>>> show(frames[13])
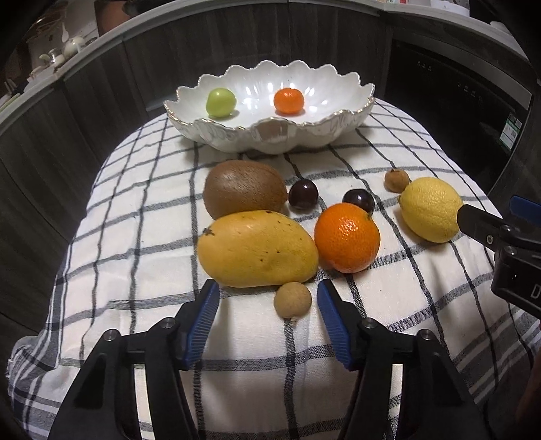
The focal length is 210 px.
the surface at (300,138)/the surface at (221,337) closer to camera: surface at (221,337)
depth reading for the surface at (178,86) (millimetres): 596
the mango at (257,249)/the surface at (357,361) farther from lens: mango at (257,249)
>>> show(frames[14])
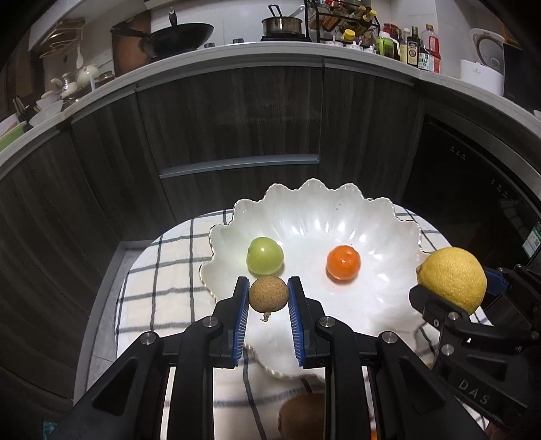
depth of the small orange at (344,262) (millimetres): 244
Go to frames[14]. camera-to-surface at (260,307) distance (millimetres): 104
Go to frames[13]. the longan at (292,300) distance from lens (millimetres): 116
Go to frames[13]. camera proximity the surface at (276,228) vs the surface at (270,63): surface at (276,228)
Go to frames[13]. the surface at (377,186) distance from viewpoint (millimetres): 191
